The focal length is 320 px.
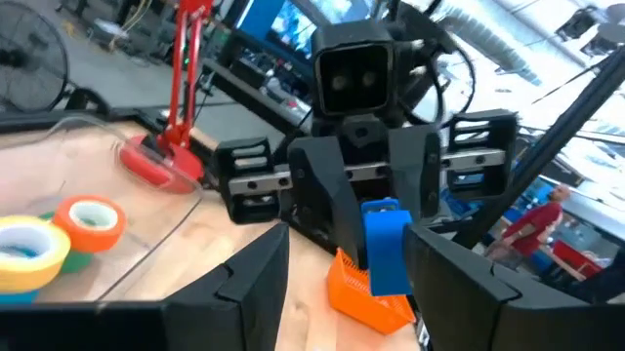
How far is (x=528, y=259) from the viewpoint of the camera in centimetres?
391.9

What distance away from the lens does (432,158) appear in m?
0.18

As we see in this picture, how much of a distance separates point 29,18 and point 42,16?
0.06m

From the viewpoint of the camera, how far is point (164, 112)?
75.3cm

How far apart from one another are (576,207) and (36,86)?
5344mm

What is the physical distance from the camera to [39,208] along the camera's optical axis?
0.35m

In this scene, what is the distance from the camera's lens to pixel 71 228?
11.53 inches

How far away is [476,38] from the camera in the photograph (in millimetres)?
3600

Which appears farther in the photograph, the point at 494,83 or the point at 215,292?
the point at 494,83

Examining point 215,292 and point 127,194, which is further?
point 127,194

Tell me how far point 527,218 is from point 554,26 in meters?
2.21

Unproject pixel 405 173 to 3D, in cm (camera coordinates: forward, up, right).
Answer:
(16.6, 0.3, 4.8)

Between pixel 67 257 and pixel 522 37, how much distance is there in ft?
14.05

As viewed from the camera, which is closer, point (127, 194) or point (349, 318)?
point (127, 194)

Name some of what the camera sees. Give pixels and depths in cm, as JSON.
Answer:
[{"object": "yellow roll", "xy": [29, 254], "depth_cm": 25.7}, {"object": "orange roll", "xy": [93, 219], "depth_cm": 31.8}]

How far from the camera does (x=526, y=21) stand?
3307mm

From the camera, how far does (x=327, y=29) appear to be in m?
0.20

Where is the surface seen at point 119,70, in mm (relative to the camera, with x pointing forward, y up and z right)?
(3447, 1192, -2149)
